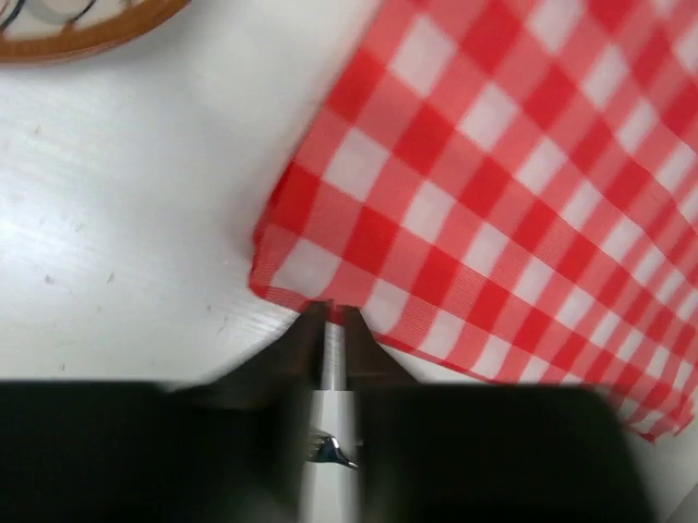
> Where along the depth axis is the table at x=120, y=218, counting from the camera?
203 mm
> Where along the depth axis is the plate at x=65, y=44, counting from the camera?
145 mm
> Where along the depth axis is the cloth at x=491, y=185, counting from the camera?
269 mm
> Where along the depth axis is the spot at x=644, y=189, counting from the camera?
321 mm
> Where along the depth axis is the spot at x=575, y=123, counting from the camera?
273 mm
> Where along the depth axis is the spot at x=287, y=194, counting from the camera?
211 mm
